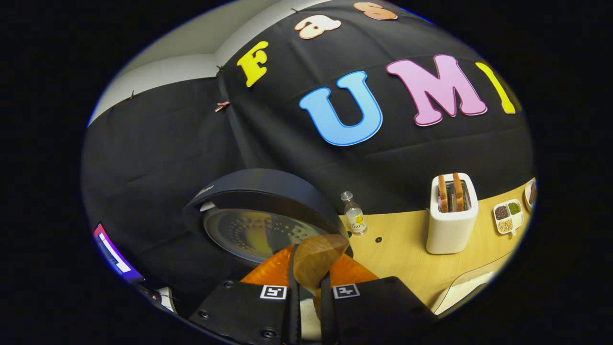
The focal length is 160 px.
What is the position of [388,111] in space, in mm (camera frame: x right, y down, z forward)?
(296, -268, 462)

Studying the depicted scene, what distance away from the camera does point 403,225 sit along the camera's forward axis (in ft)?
1.462

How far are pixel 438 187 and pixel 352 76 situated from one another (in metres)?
0.518

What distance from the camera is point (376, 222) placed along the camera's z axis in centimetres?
53.7

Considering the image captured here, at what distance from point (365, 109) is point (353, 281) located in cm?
58.2

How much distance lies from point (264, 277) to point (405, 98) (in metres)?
0.636

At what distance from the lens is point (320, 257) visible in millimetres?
92

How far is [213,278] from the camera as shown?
679 mm

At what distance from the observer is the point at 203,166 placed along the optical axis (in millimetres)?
776

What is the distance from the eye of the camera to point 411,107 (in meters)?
0.407

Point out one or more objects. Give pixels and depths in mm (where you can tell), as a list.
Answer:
- small bottle (354, 215): 507 mm
- toaster (451, 215)

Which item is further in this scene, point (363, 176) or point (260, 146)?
point (260, 146)

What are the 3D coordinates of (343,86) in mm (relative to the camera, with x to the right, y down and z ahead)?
(135, -393, 484)

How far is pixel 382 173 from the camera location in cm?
57.9

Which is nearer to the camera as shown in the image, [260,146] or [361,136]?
[361,136]

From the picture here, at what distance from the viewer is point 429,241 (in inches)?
10.88

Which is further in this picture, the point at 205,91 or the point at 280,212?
the point at 205,91

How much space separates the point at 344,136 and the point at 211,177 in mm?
767
